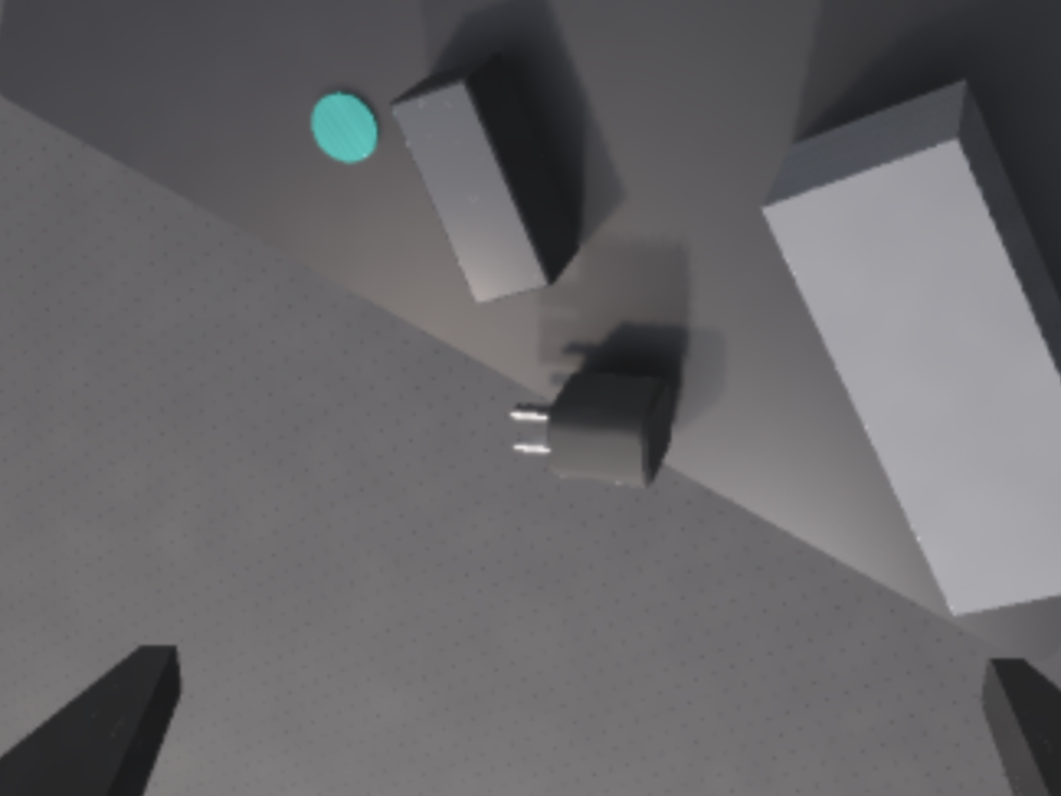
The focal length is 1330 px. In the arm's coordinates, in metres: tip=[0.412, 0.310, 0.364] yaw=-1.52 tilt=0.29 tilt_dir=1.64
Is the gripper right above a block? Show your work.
Block: pixel (957, 352)
Going straight down, the gripper lands at: (844, 68)
Error right in the picture ≈ 0.042 m
Error up in the picture ≈ -0.061 m
Picture right, in the arm's axes = (cos(yaw), sin(yaw)) = (cos(-1.52), sin(-1.52)) = (0.051, -0.999)
Picture up, in the arm's axes = (-sin(yaw), cos(yaw)) = (0.999, 0.051)
Move = error right × picture right + error up × picture up = 0.042 × (0.051, -0.999) + (-0.061) × (0.999, 0.051) = (-0.059, -0.045) m
Target = tip + move = (0.412, 0.310) + (-0.059, -0.045) = (0.353, 0.265) m
Length of the move = √((-0.059)² + (-0.045)²) = 0.074 m
Lined up (within 0.02 m)? 0.074 ≥ 0.02, so no
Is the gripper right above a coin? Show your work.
Coin: pixel (345, 126)
Going straight down, the gripper lands at: (844, 68)
Error right in the picture ≈ -0.166 m
Error up in the picture ≈ -0.035 m
Picture right, in the arm's axes = (cos(yaw), sin(yaw)) = (cos(-1.52), sin(-1.52)) = (0.051, -0.999)
Picture up, in the arm's axes = (-sin(yaw), cos(yaw)) = (0.999, 0.051)
Move = error right × picture right + error up × picture up = -0.166 × (0.051, -0.999) + (-0.035) × (0.999, 0.051) = (-0.043, 0.164) m
Target = tip + move = (0.412, 0.310) + (-0.043, 0.164) = (0.369, 0.474) m
Length of the move = √((-0.043)² + 0.164²) = 0.170 m
Lined up (within 0.02 m)? 0.170 ≥ 0.02, so no
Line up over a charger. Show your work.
Charger: pixel (604, 427)
Going straight down, the gripper lands at: (844, 68)
Error right in the picture ≈ -0.063 m
Error up in the picture ≈ -0.117 m
Picture right, in the arm's axes = (cos(yaw), sin(yaw)) = (cos(-1.52), sin(-1.52)) = (0.051, -0.999)
Picture up, in the arm's axes = (-sin(yaw), cos(yaw)) = (0.999, 0.051)
Move = error right × picture right + error up × picture up = -0.063 × (0.051, -0.999) + (-0.117) × (0.999, 0.051) = (-0.120, 0.057) m
Target = tip + move = (0.412, 0.310) + (-0.120, 0.057) = (0.292, 0.367) m
Length of the move = √((-0.120)² + 0.057²) = 0.133 m
Already lined up (within 0.02 m)? 0.133 ≥ 0.02, so no
